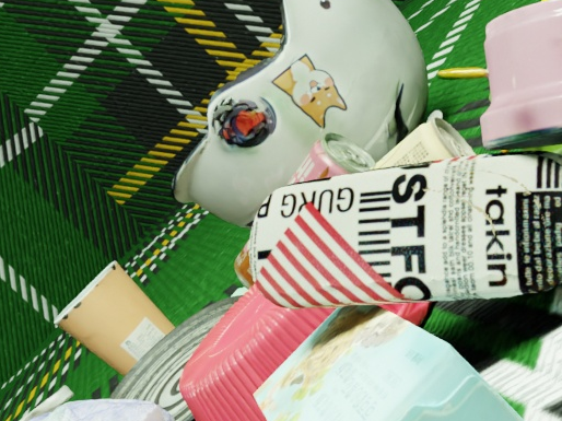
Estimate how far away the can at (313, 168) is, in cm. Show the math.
Endpoints: (233, 267), (358, 145)
True size ≈ 14.7 cm
Apparent size = √((358 - 233)² + (267 - 145)²) = 175 px
Focal length ≈ 1000 px
Depth = focal length · true size / apparent size = 1000 · 14.7 / 175 = 84.0 cm
